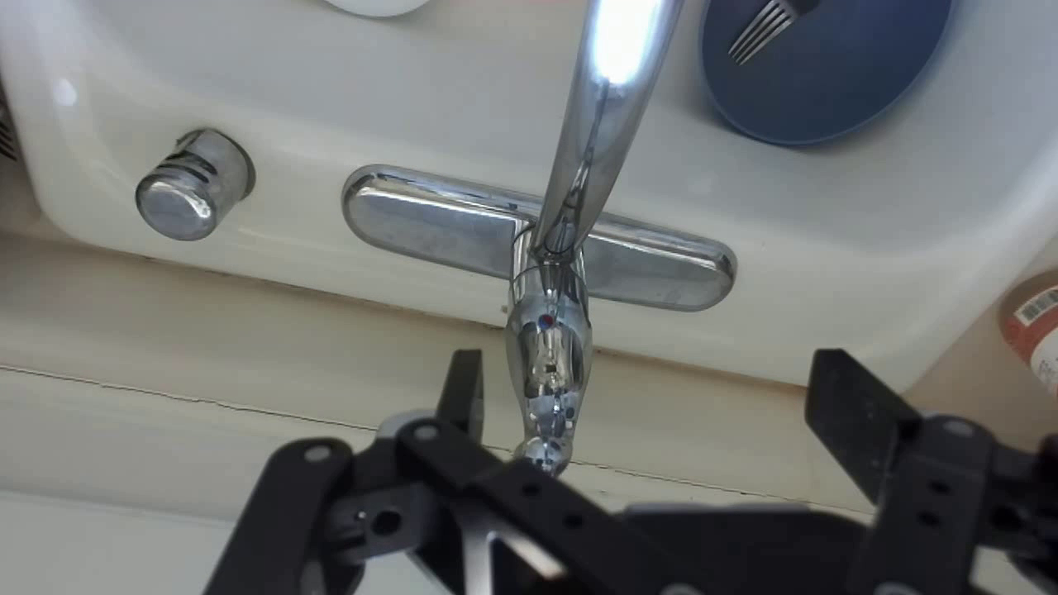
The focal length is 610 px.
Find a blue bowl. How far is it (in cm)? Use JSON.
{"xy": [835, 82], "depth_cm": 48.9}
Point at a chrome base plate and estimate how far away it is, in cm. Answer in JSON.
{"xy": [441, 225], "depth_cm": 37.9}
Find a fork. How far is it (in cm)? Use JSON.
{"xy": [761, 33], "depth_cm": 48.1}
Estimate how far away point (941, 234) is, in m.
0.40
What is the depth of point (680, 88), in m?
0.48
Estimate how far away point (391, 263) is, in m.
0.40
